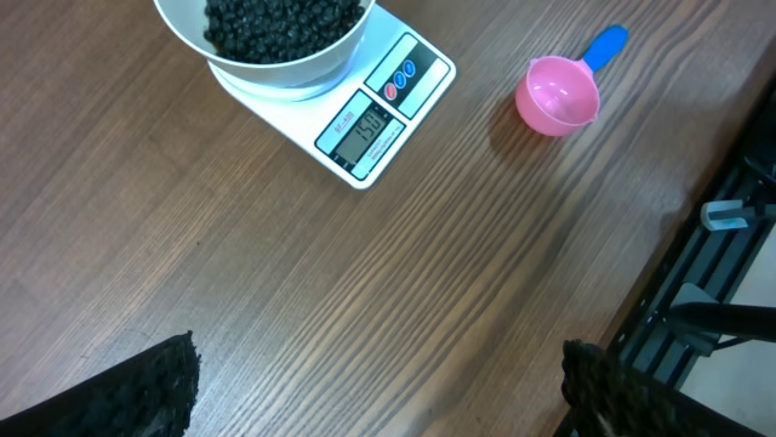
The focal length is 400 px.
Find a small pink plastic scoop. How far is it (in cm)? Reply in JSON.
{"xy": [555, 96], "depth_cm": 37.5}
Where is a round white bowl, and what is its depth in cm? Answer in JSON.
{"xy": [327, 62], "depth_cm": 29.3}
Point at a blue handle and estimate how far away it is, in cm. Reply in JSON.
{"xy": [610, 41], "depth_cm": 37.0}
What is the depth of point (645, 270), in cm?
36.6
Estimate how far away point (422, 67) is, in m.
0.36
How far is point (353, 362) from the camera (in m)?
0.34
